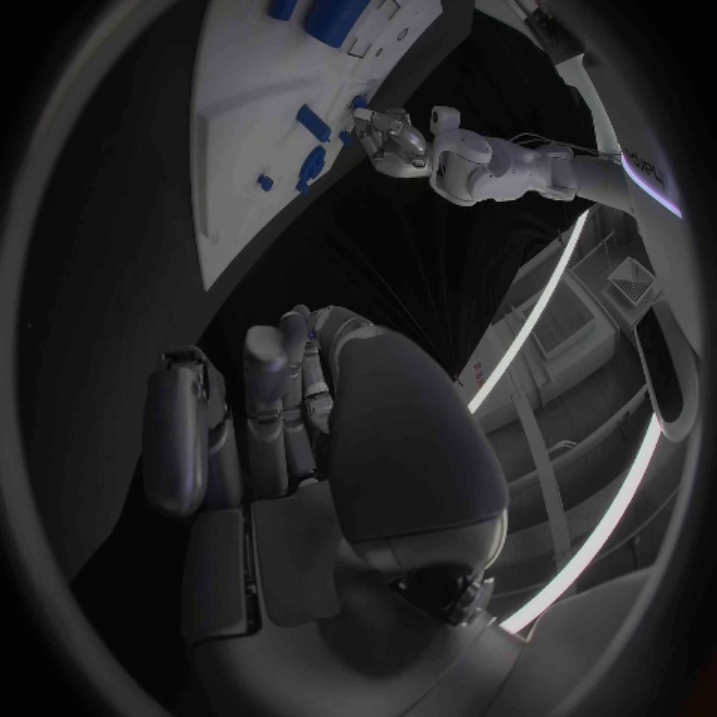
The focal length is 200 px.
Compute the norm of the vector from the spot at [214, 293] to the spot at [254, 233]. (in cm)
about 10.4 cm
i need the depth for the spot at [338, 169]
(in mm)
about 501 mm
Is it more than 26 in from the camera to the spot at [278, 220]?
nope
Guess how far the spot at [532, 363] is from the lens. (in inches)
about 65.0 in
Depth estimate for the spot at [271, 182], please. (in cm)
about 17.5 cm
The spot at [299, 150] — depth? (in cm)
about 22.9 cm
